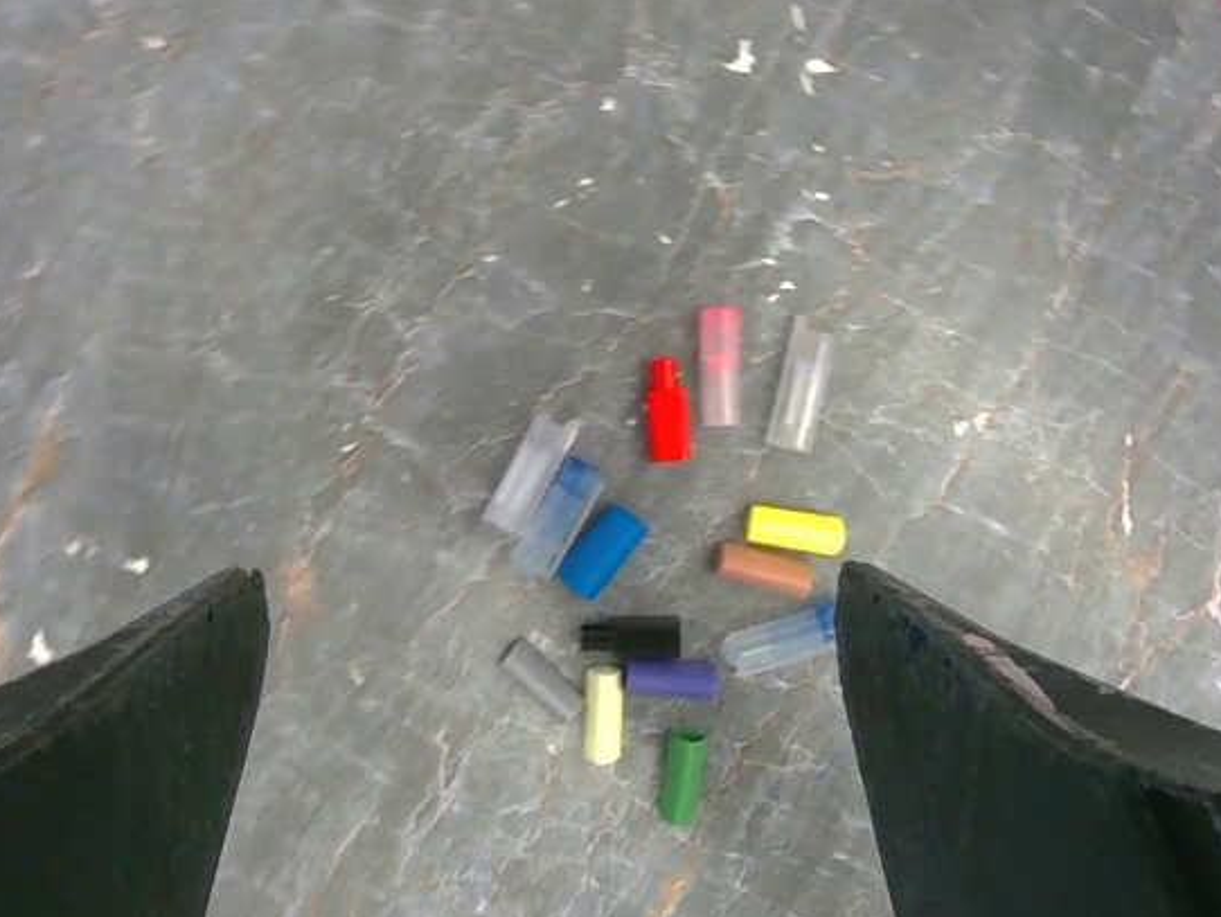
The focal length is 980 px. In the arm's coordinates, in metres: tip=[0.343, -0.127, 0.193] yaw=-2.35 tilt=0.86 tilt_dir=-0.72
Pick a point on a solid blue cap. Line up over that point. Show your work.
Solid blue cap: at (602, 550)
Going straight down, the gripper lands at: (594, 505)
Offset right in the image ≈ 0.003 m
Offset up in the image ≈ -0.014 m
Image right, in the arm's axes = (cos(yaw), sin(yaw)) = (cos(-2.35), sin(-2.35)) = (-0.703, -0.711)
Image up, in the arm's axes = (-sin(yaw), cos(yaw)) = (0.711, -0.703)
Move = offset right × image right + offset up × image up = 0.003 × (-0.703, -0.711) + (-0.014) × (0.711, -0.703) = (-0.012, 0.008) m
Goal = tip + move = (0.343, -0.127) + (-0.012, 0.008) = (0.331, -0.119) m
Distance to move = √((-0.012)² + 0.008²) = 0.014 m
Lined up before moving (within 0.02 m)? 0.014 < 0.02, so yes
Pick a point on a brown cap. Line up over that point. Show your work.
Brown cap: at (753, 566)
Going straight down, the gripper lands at: (594, 505)
Offset right in the image ≈ 0.052 m
Offset up in the image ≈ -0.020 m
Image right, in the arm's axes = (cos(yaw), sin(yaw)) = (cos(-2.35), sin(-2.35)) = (-0.703, -0.711)
Image up, in the arm's axes = (-sin(yaw), cos(yaw)) = (0.711, -0.703)
Move = offset right × image right + offset up × image up = 0.052 × (-0.703, -0.711) + (-0.020) × (0.711, -0.703) = (-0.051, -0.023) m
Goal = tip + move = (0.343, -0.127) + (-0.051, -0.023) = (0.292, -0.150) m
Distance to move = √((-0.051)² + (-0.023)²) = 0.056 m
Lined up before moving (within 0.02 m)? 0.056 ≥ 0.02, so no
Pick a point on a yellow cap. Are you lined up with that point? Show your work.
Yellow cap: at (807, 532)
Going straight down, the gripper lands at: (594, 505)
Offset right in the image ≈ 0.069 m
Offset up in the image ≈ -0.009 m
Image right, in the arm's axes = (cos(yaw), sin(yaw)) = (cos(-2.35), sin(-2.35)) = (-0.703, -0.711)
Image up, in the arm's axes = (-sin(yaw), cos(yaw)) = (0.711, -0.703)
Move = offset right × image right + offset up × image up = 0.069 × (-0.703, -0.711) + (-0.009) × (0.711, -0.703) = (-0.055, -0.043) m
Goal = tip + move = (0.343, -0.127) + (-0.055, -0.043) = (0.288, -0.170) m
Distance to move = √((-0.055)² + (-0.043)²) = 0.070 m
Lined up (within 0.02 m)? 0.070 ≥ 0.02, so no
